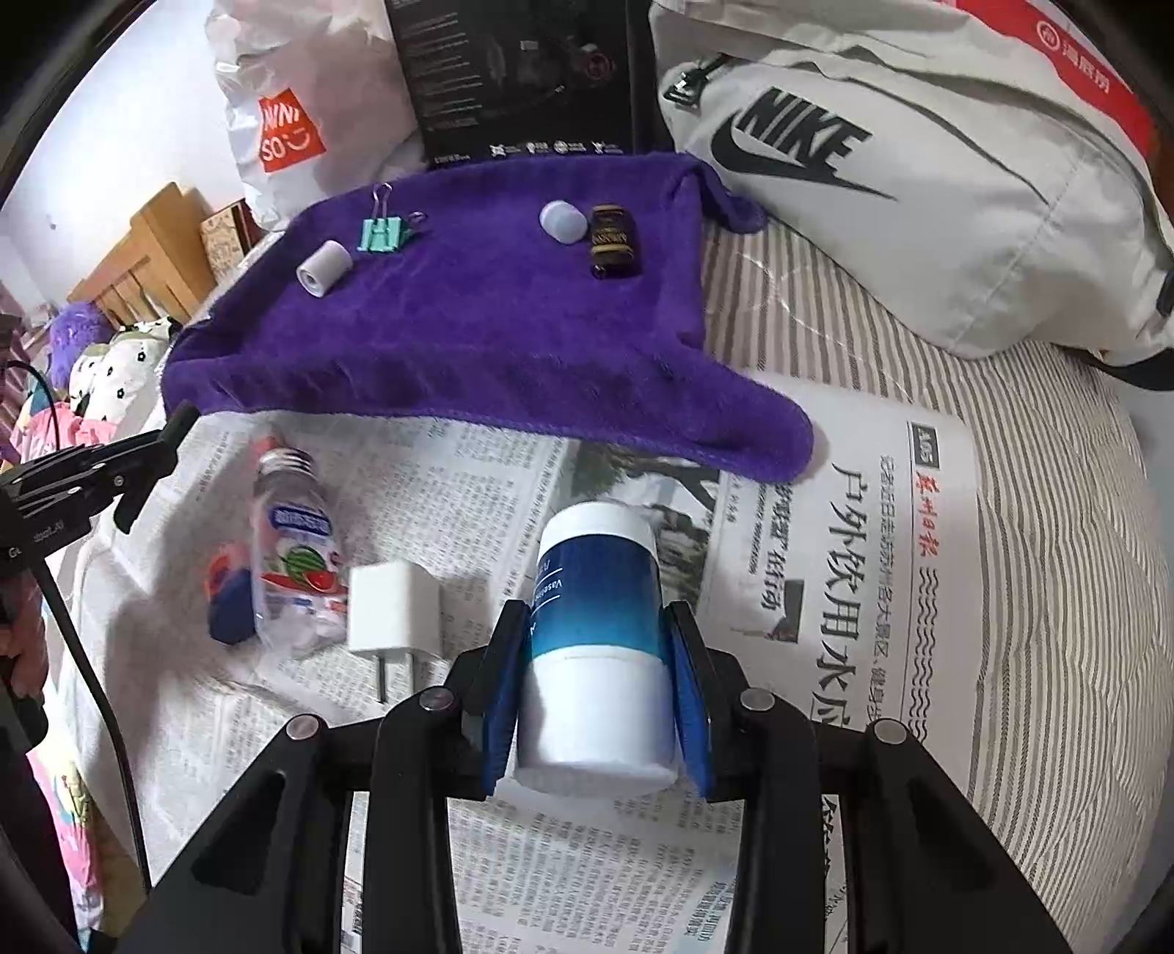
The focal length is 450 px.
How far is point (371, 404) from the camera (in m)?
0.189
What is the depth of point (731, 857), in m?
0.101
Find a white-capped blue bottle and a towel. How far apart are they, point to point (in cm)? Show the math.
White-capped blue bottle: at (596, 733), depth ≈ 8.3 cm
Towel: at (483, 323), depth ≈ 21.3 cm
Offset in the image plane ≈ 15.0 cm
Depth offset = 21.3 - 8.3 = 13.0 cm
Total distance = sqrt(offset in the image plane^2 + depth offset^2) = sqrt(15.0^2 + 13.0^2) = 19.8 cm
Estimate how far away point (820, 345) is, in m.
0.197
